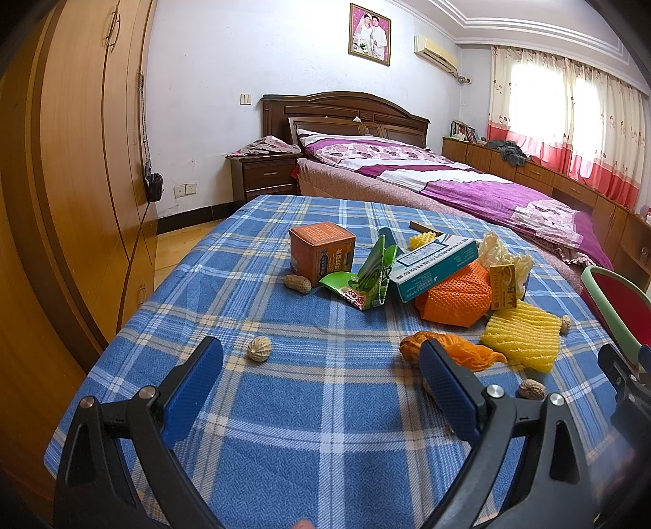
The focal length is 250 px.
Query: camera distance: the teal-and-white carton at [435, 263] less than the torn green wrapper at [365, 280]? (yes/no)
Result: Yes.
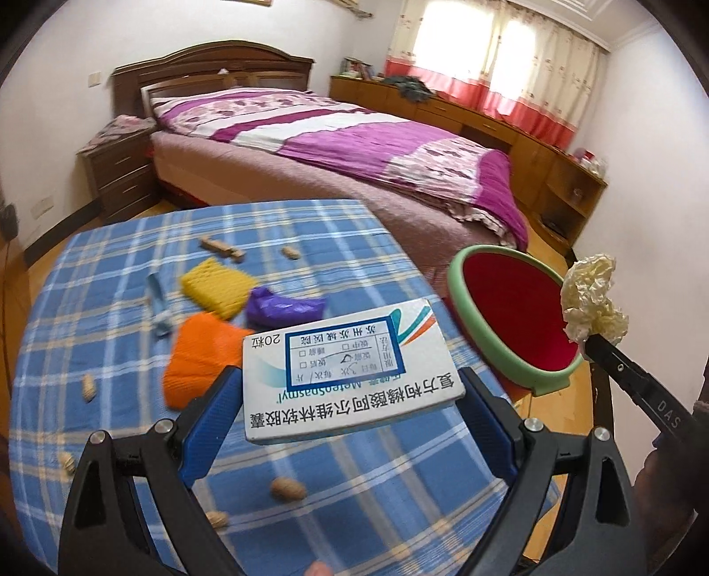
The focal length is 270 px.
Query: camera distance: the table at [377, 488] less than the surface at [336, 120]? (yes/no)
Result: Yes.
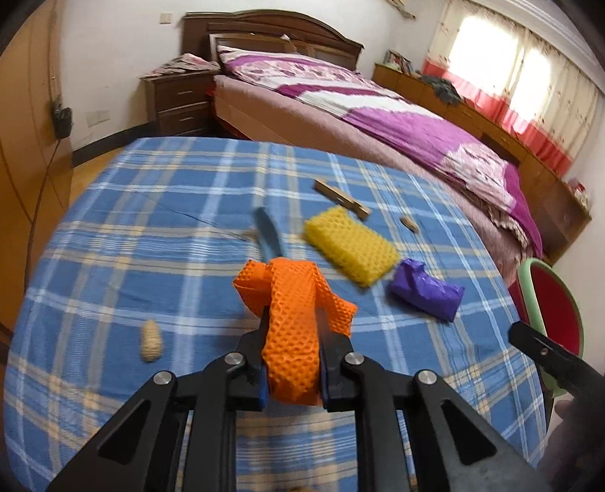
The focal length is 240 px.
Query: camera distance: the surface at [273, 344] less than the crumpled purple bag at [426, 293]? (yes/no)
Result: Yes.
